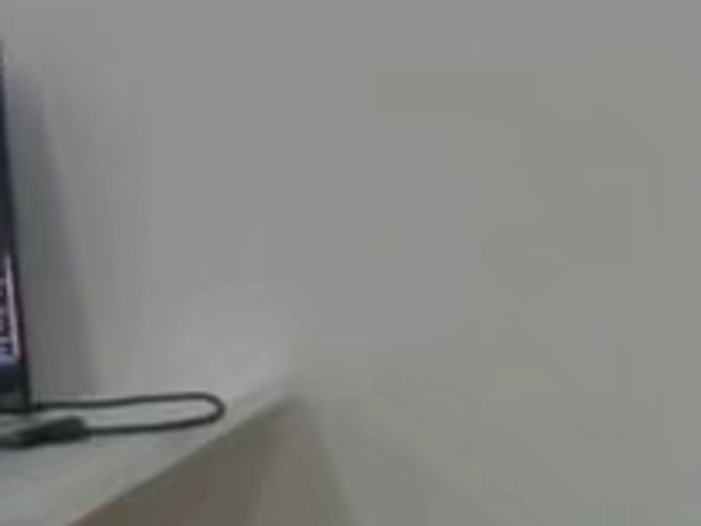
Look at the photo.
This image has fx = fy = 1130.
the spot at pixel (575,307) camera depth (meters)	0.71
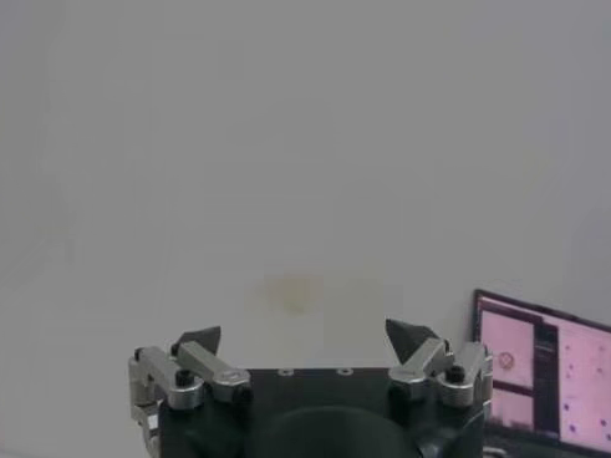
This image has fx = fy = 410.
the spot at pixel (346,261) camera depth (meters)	0.73
